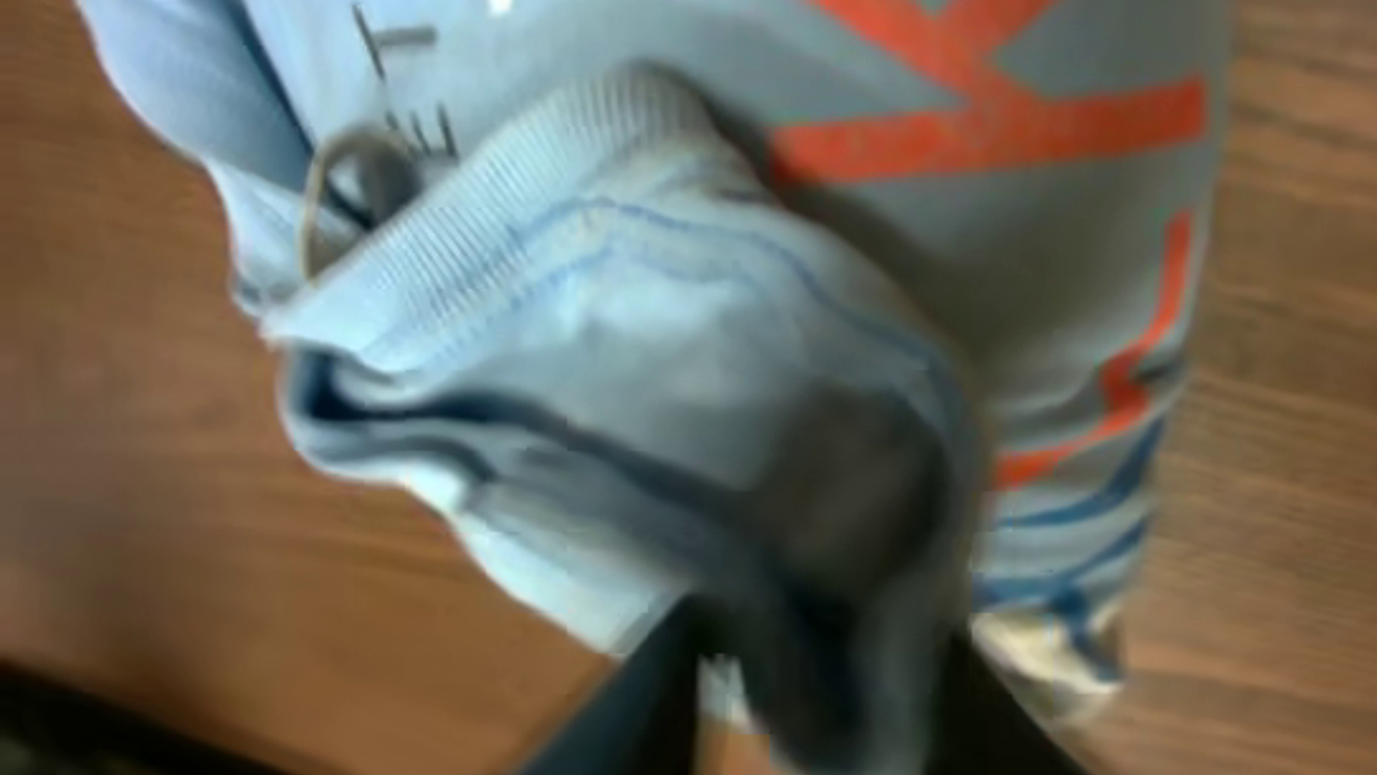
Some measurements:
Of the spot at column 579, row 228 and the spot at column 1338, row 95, the spot at column 1338, row 95 is lower.
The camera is 15.9 centimetres above the tabletop.
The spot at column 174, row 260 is 0.0 centimetres above the tabletop.
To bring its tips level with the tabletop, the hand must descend 9.4 centimetres.
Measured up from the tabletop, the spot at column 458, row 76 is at 5.2 centimetres.
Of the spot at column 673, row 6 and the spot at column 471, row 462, the spot at column 471, row 462 is higher.
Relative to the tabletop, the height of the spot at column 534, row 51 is 5.2 centimetres.
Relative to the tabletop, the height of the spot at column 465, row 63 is 5.2 centimetres.
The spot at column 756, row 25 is 4.9 centimetres above the tabletop.
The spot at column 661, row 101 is 5.6 centimetres above the tabletop.
